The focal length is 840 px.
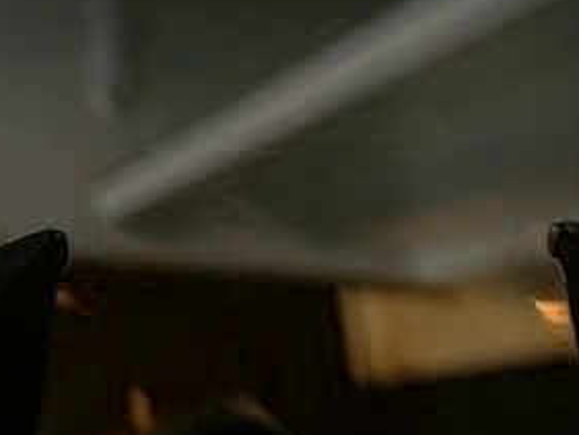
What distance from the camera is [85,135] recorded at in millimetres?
354

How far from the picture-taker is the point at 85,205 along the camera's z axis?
351 mm

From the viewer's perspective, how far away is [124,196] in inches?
14.22

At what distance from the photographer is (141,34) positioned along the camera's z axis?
1.252ft

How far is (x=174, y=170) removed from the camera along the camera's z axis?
36.5cm

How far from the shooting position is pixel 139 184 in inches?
14.33

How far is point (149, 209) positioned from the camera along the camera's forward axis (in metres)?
0.369

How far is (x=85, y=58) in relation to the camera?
14.30 inches
